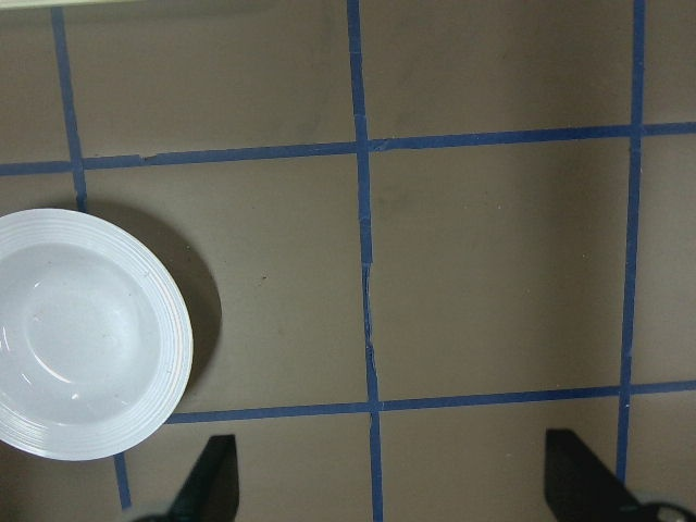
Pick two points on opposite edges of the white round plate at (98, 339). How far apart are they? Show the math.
Actual size ≈ 21.4 cm
Edges: (96, 218), (96, 458)
Size in pixels = 458 − 218 = 240 px
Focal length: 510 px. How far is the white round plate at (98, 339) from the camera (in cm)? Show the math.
Distance from the camera = focal length × actual size ÷ size in pixels = 510 × 21.4 ÷ 240 = 45.5 cm
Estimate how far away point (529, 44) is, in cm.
42.4
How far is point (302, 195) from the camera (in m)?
0.443
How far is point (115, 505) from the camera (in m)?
0.491
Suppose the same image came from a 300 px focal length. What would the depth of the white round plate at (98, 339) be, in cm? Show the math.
Distance from the camera = focal length × actual size ÷ size in pixels = 300 × 21.4 ÷ 240 = 26.8 cm
